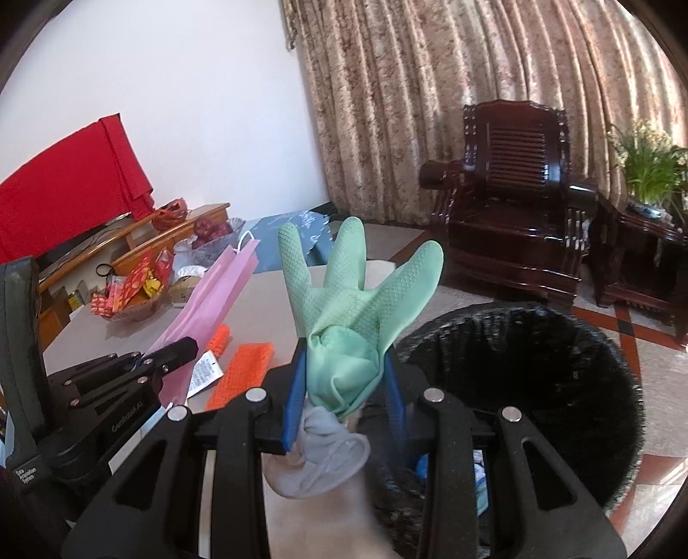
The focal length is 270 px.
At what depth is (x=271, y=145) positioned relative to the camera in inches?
81.78

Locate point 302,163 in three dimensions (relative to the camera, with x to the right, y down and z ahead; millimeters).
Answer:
(-425, -1168, 2386)

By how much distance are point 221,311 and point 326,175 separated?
261.2 centimetres

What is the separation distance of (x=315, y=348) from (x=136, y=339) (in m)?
0.61

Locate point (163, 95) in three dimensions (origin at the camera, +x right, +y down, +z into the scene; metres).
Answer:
(-1.325, -1.359, 1.195)

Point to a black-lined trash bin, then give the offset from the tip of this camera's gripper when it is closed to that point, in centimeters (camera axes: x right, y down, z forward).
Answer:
[537, 379], offset (28.6, 10.9, 16.9)

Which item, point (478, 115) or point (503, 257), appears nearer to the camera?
point (503, 257)

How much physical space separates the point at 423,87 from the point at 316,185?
4.850 feet

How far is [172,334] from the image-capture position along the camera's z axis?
166mm

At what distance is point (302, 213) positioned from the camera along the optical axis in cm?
109.8

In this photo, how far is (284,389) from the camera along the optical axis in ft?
0.27

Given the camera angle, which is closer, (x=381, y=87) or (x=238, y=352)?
(x=238, y=352)

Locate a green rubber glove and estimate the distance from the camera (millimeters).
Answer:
(353,301), 135 millimeters

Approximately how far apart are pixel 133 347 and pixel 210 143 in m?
1.80

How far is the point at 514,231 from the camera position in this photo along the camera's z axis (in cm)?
93.4

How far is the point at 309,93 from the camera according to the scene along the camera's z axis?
2.18 meters

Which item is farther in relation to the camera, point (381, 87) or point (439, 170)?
point (381, 87)

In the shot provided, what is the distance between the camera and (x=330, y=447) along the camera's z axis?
90mm

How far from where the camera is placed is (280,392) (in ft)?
0.26
